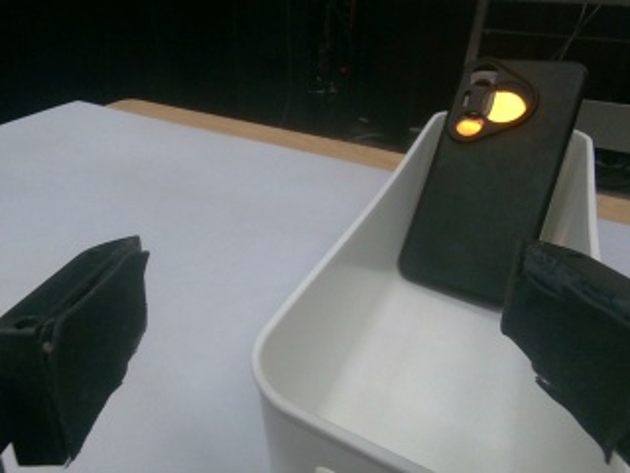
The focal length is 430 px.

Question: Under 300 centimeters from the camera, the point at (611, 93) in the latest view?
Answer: Yes

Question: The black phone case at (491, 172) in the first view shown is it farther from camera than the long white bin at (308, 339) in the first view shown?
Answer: Yes

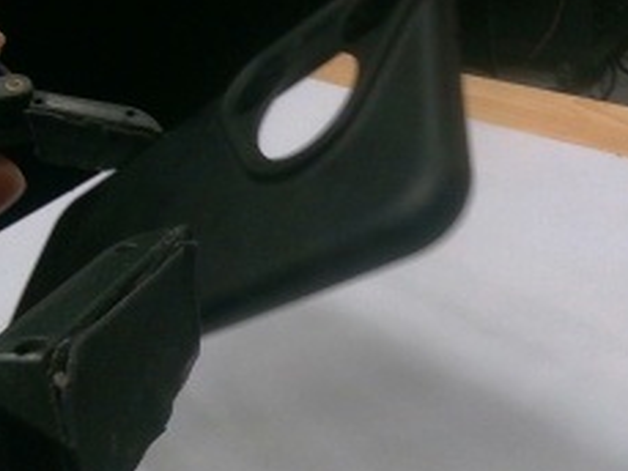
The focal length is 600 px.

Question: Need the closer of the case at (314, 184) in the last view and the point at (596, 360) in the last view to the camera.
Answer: The case at (314, 184) in the last view

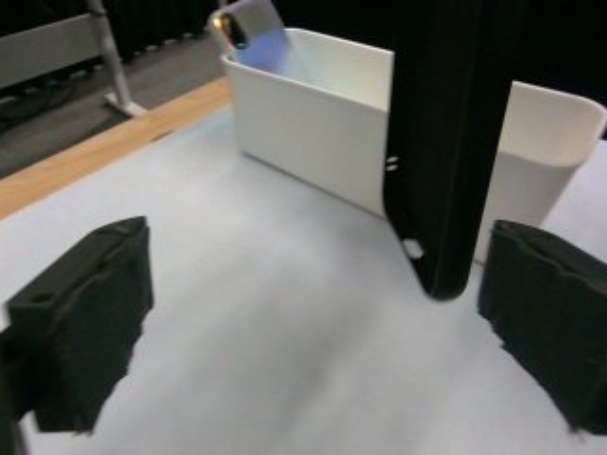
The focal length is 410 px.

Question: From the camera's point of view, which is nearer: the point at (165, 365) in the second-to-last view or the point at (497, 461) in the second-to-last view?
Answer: The point at (165, 365) in the second-to-last view

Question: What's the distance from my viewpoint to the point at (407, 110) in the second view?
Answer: Around 10.7 centimeters

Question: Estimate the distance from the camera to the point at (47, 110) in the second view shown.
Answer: Around 19.3 centimeters

